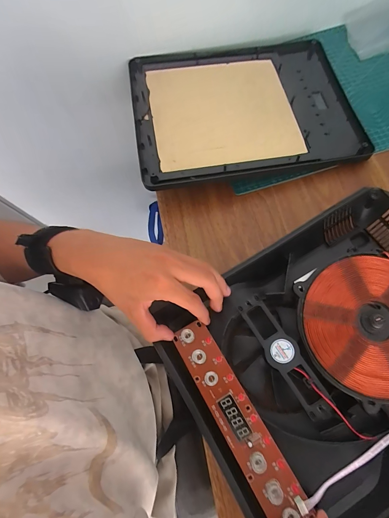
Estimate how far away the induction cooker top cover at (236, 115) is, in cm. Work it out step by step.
Edges: (134, 128), (347, 97)
Real size ≈ 35.3 cm
Size in pixels = √((347 − 134)² + (128 − 97)²) = 215 px
Focal length ≈ 270 px
Depth = focal length × real size ÷ size in pixels = 270 × 35.3 ÷ 215 = 44.3 cm
